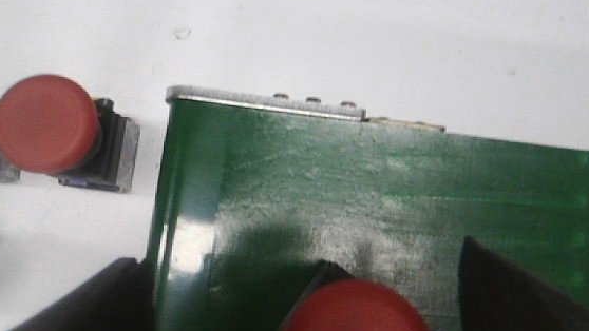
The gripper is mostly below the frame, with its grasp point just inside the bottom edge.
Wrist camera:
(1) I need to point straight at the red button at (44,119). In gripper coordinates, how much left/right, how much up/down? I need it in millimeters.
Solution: The gripper should go 97 millimeters to the left and 20 millimeters up.
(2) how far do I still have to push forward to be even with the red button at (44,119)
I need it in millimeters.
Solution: 98 millimeters in the pointing direction.
